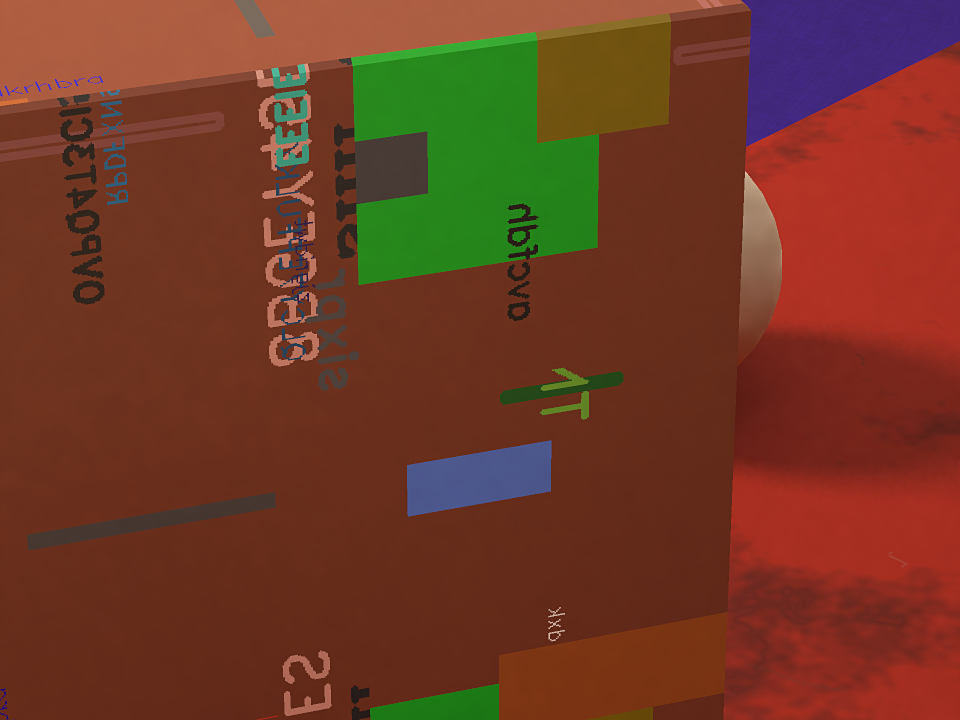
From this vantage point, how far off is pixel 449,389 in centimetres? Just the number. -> 44.0
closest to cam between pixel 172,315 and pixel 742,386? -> pixel 172,315
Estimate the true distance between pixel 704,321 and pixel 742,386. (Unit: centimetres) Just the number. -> 27.3
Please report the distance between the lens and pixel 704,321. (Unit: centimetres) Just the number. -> 44.7
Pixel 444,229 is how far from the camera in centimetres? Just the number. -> 42.8
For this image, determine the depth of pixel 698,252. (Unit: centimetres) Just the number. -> 44.2
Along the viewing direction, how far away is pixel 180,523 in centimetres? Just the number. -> 43.8
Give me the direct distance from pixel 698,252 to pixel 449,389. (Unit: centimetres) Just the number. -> 3.8
